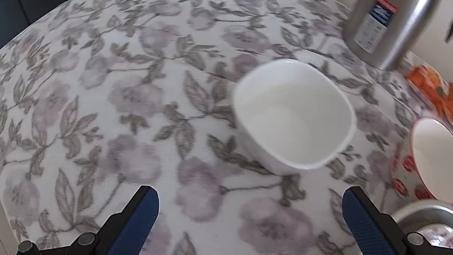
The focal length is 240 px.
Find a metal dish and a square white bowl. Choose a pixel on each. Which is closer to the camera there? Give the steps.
Metal dish: at (431, 212), depth ≈ 18.0 cm
Square white bowl: at (291, 115), depth ≈ 28.3 cm
Depths: 18.0 < 28.3
Closer: metal dish
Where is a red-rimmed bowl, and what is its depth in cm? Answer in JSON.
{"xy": [437, 161], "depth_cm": 26.1}
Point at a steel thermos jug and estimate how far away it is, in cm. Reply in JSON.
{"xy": [403, 1], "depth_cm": 26.7}
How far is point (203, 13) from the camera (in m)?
0.371
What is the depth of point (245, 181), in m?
0.238
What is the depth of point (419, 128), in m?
0.252
